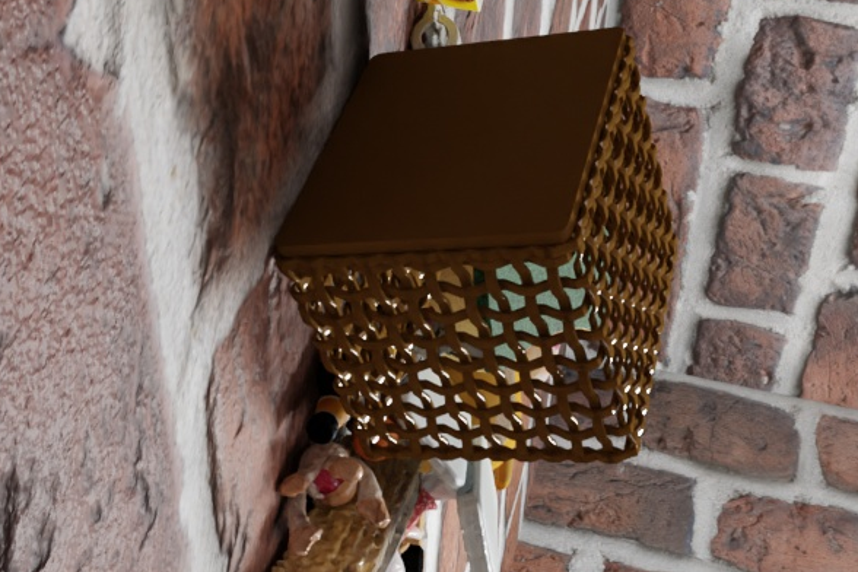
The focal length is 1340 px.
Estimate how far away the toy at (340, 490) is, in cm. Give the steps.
Edge pixels: (287, 549), (390, 516)
Actual size across the line of sight ≈ 8.8 cm
Size in the image = √((390 − 287)² + (549 − 516)²) = 108 px
Distance from the camera = focal length × actual size ÷ size in the image = 1340 × 8.8 ÷ 108 = 109.2 cm
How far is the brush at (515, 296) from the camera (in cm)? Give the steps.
Edge pixels: (424, 308), (587, 289)
Actual size across the line of sight ≈ 16.2 cm
Size in the image = √((587 − 424)² + (308 − 289)²) = 164 px
Distance from the camera = focal length × actual size ÷ size in the image = 1340 × 16.2 ÷ 164 = 132.4 cm
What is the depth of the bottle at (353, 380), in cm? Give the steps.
Edge pixels: (326, 305), (386, 456)
Actual size across the line of sight ≈ 13.5 cm
Size in the image = √((386 − 326)² + (456 − 305)²) = 162 px
Distance from the camera = focal length × actual size ÷ size in the image = 1340 × 13.5 ÷ 162 = 111.7 cm
